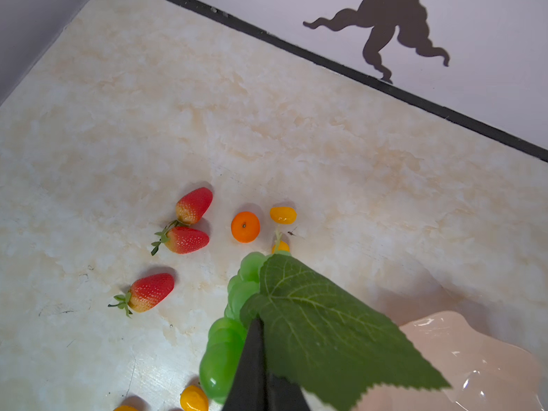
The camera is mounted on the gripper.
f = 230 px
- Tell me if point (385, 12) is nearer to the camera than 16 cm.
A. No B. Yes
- A.
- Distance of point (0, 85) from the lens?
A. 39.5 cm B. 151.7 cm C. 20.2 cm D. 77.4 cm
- A.
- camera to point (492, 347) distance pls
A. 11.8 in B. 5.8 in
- A.
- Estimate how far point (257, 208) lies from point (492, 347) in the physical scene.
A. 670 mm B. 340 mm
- B.
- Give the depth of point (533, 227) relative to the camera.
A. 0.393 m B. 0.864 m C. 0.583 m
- A.
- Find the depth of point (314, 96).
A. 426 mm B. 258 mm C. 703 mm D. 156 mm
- A.
